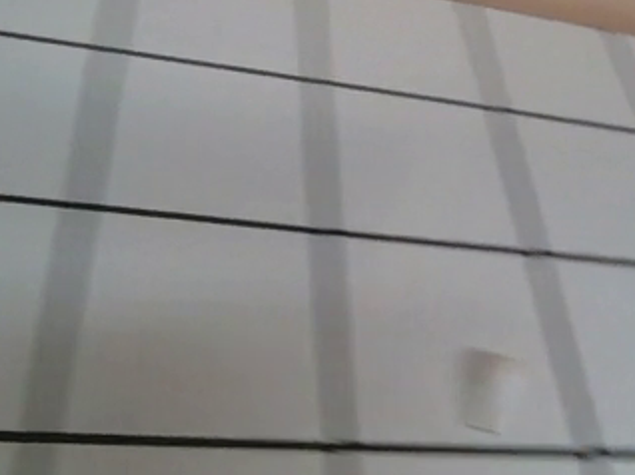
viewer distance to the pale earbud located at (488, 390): 31.2 cm
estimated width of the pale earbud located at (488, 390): 2.6 cm
